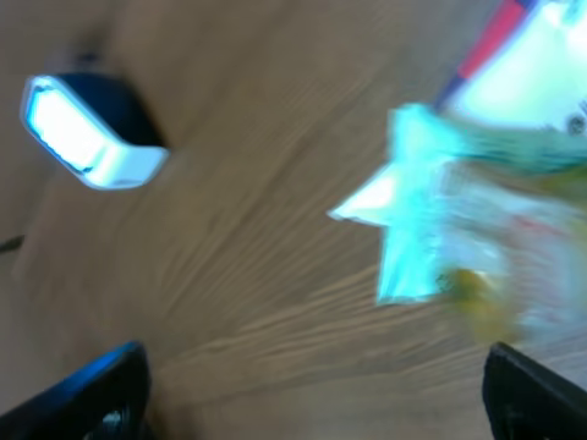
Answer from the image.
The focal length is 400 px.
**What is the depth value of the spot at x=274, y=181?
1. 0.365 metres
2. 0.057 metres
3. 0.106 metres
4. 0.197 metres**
1.

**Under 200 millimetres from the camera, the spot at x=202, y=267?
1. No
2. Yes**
1.

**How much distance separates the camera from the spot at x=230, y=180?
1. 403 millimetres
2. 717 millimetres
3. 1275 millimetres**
1.

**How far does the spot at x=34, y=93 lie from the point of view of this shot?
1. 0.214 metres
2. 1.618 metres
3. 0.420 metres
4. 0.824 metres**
3.

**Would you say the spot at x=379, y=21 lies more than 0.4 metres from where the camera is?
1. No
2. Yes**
1.

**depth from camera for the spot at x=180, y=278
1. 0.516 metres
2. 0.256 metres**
1.

